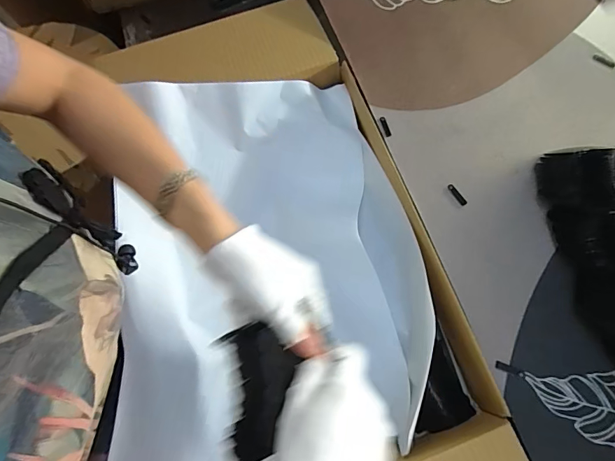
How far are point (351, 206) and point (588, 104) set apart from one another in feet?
0.93

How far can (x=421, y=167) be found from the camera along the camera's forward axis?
16.79 inches

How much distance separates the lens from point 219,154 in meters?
0.50

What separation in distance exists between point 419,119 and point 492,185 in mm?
107

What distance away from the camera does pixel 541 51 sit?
456 mm

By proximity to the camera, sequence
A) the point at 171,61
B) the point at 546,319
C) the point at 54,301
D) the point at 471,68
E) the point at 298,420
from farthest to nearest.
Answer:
the point at 171,61 → the point at 471,68 → the point at 546,319 → the point at 298,420 → the point at 54,301

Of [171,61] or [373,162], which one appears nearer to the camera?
[373,162]

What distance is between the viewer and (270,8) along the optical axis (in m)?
0.55

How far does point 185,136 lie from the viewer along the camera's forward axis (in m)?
0.49

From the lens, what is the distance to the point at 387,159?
0.44 metres

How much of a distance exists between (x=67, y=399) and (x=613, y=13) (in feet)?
2.19

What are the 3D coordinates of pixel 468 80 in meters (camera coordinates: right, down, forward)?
(0.188, -0.175, 0.451)

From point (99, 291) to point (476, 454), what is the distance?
0.32 metres

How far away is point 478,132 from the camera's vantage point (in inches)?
16.90

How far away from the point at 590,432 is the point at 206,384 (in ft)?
1.11

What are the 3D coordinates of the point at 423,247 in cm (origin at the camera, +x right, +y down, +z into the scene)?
(11.8, 1.6, 40.4)

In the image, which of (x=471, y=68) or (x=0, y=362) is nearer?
(x=0, y=362)

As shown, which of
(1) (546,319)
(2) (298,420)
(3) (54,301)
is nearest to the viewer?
(3) (54,301)

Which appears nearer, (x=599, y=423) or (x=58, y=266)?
(x=58, y=266)

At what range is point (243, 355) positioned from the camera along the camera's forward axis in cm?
34.3

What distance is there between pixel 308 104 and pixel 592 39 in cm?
35.6

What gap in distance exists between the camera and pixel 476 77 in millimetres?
449

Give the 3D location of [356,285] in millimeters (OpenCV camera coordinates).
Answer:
(55, 58, 444)
